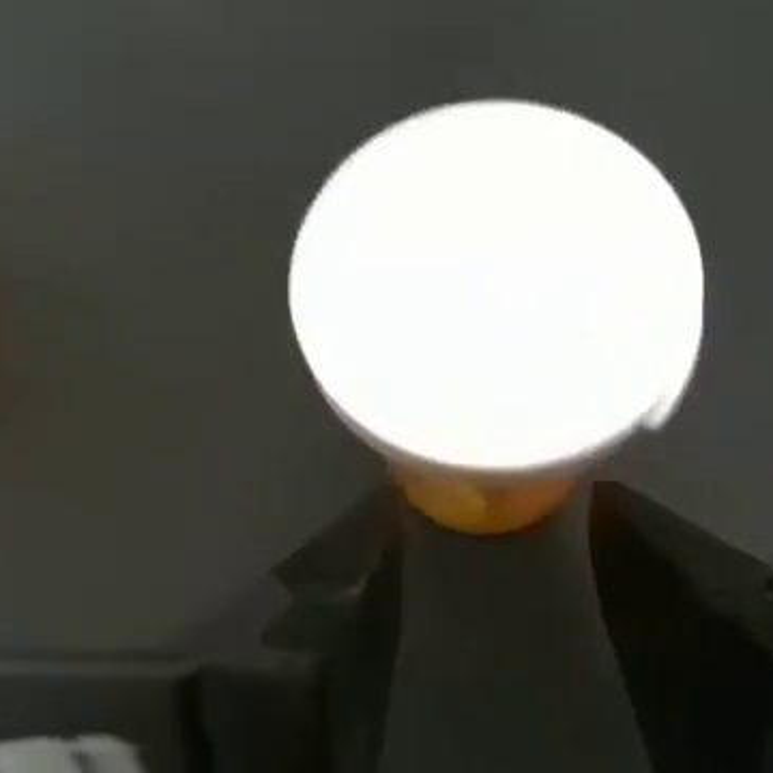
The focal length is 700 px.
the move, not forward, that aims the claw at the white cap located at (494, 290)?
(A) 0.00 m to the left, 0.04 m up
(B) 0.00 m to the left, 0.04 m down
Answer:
(A) 0.00 m to the left, 0.04 m up
